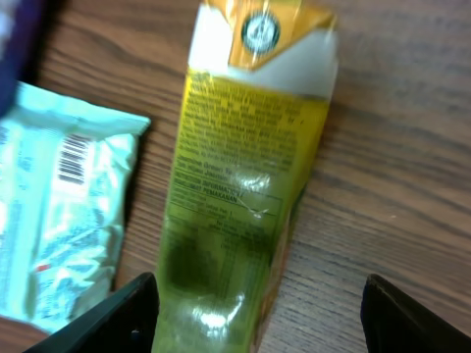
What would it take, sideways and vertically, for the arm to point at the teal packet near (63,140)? left: 9.0 cm; up: 2.5 cm
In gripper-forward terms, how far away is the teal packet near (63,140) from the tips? 6.7 cm
